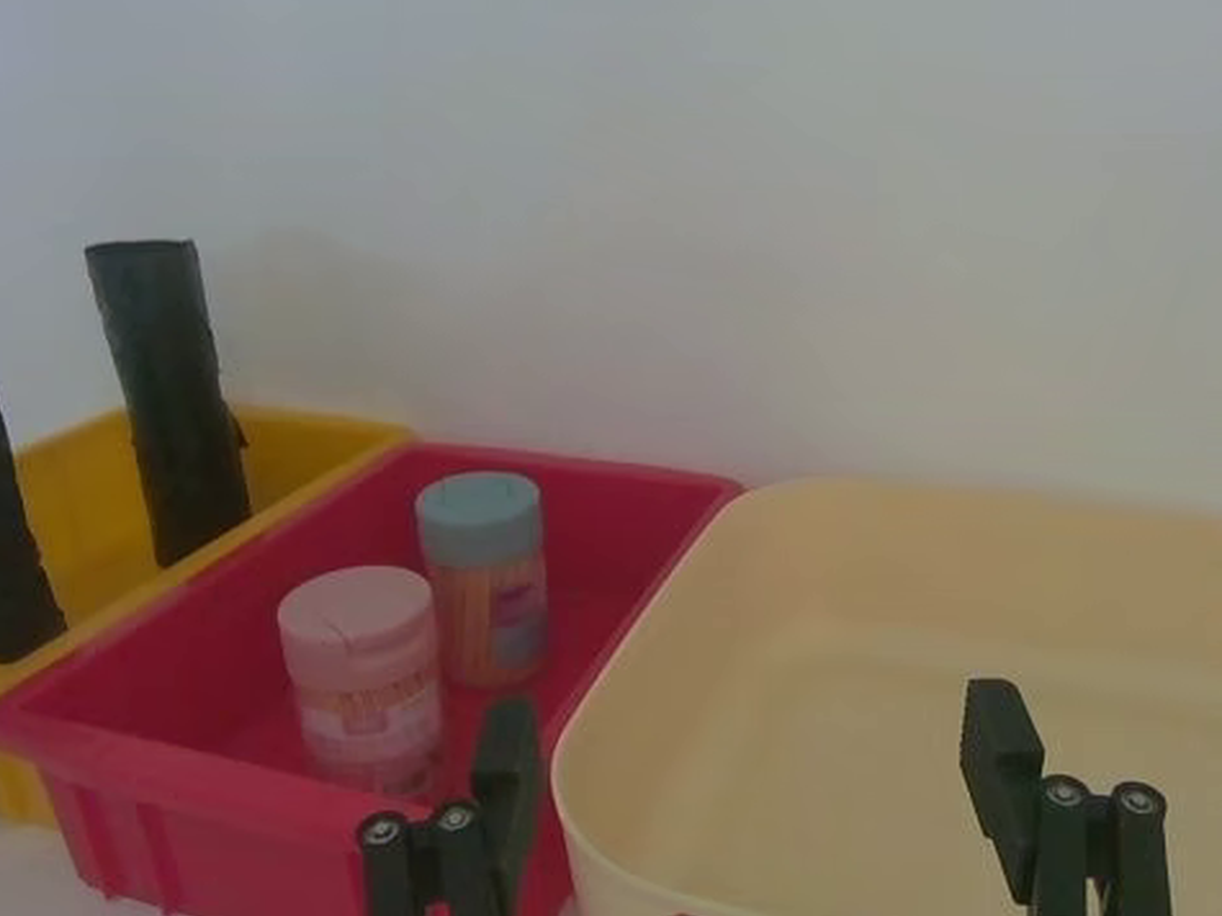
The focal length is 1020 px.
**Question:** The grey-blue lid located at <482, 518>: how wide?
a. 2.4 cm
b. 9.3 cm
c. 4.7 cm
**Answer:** c.

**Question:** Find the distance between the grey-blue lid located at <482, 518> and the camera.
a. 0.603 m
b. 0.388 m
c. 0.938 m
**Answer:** b.

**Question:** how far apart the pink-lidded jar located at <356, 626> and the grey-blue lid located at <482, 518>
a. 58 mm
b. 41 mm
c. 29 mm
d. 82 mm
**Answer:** d.

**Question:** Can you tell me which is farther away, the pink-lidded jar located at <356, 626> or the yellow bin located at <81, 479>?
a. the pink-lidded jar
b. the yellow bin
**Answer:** b.

